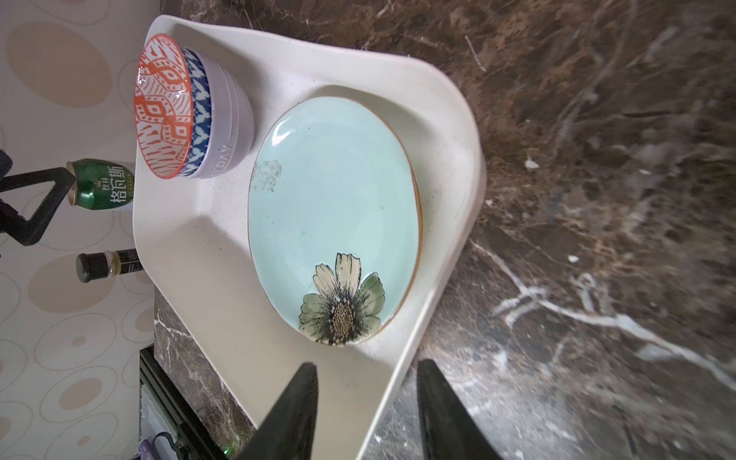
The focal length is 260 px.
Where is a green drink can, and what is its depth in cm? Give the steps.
Position in the image: (105, 185)
Endpoints: (100, 160), (100, 209)
Span in pixels = 209 - 160 = 49 px
Actual span ≈ 6.1 cm
Distance from the camera = focal length * actual span / span in pixels = 260 * 6.1 / 49 = 32.4 cm
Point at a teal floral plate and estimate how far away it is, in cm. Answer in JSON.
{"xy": [334, 215], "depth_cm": 23.9}
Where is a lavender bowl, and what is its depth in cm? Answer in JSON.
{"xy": [231, 119], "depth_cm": 23.8}
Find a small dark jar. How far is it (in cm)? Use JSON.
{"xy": [105, 265], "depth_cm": 38.7}
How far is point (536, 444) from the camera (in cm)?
16.5
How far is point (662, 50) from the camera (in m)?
0.125
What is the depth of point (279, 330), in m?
0.289
